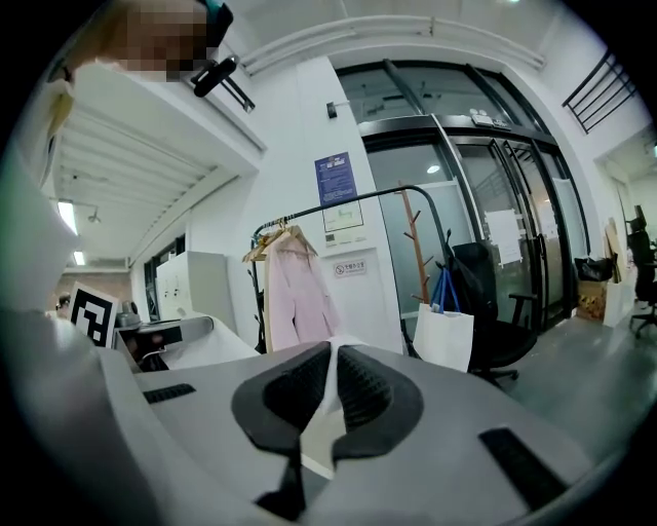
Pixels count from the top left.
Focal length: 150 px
1. the camera and the cloth located at column 299, row 293 more than 200 cm apart?
Nope
2. the camera and the clothes rack located at column 408, row 187 more than 170 cm apart?
Nope
3. the camera and the point at column 213, row 294 more than 300 cm apart?
Nope
4. the camera and the point at column 368, row 201 more than 200 cm apart?
Nope
